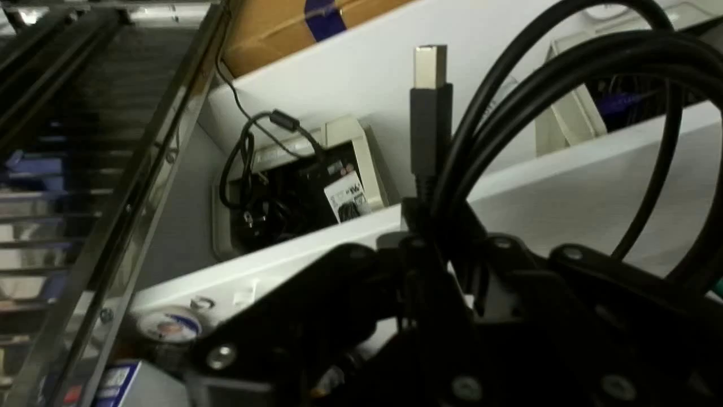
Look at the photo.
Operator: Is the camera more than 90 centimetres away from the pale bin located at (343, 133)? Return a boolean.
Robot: False
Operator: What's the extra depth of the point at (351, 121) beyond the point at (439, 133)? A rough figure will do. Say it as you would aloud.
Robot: Forty-three centimetres
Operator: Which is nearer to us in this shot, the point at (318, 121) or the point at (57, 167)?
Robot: The point at (57, 167)
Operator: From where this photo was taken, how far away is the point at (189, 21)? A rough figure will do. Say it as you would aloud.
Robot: Sixty-six centimetres
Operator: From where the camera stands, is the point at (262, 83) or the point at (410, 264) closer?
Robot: The point at (410, 264)
